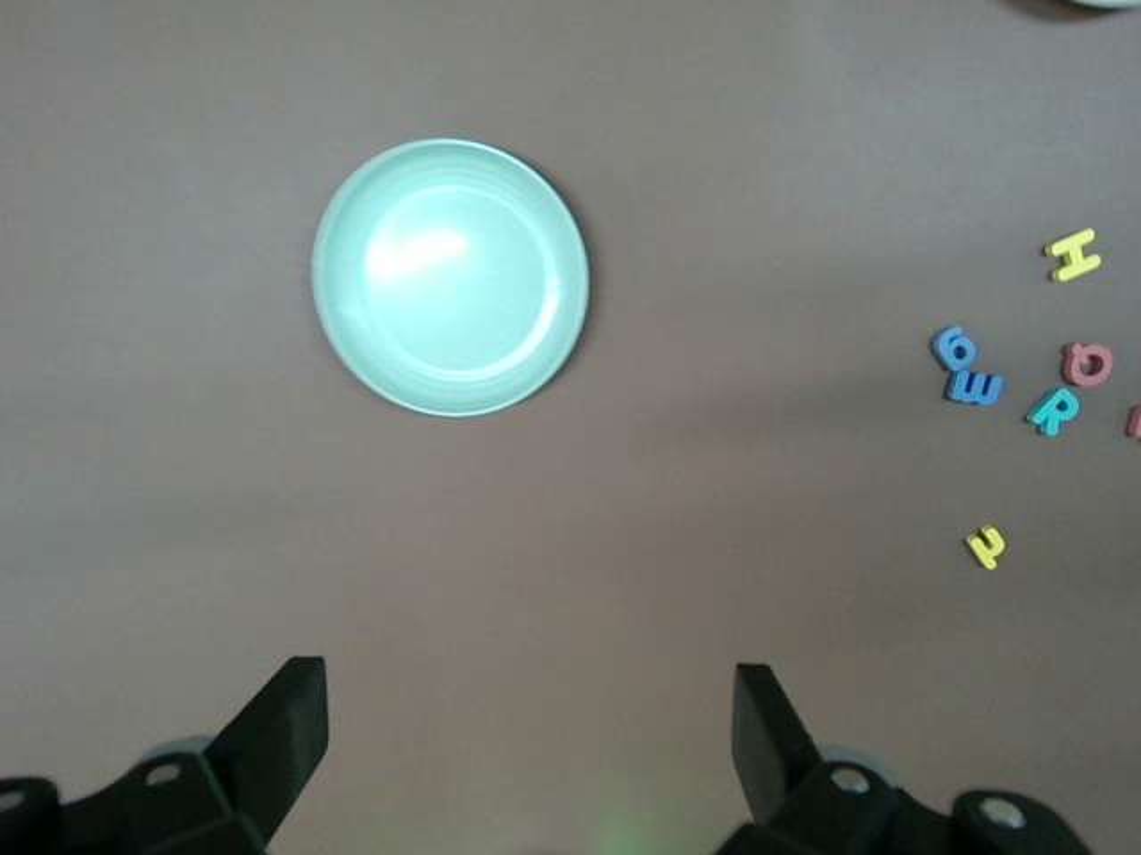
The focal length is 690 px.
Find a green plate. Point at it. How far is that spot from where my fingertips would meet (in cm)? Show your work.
Where the fingertips would meet: pixel (532, 696), depth ≈ 16.4 cm
Green plate: pixel (453, 276), depth ≈ 52.3 cm
Forward = object depth - fingertip depth = 52.3 - 16.4 = 35.9 cm
Right of the fingertips ≈ -8.2 cm
Down from the fingertips ≈ -18.2 cm
Straight-line distance = sqrt(forward^2 + right^2 + down^2) = sqrt(35.9^2 + (-8.2)^2 + (-18.2)^2) = 41.1 cm
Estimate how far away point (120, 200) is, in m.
0.516
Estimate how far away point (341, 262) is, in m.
0.513
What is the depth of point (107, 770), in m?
0.643
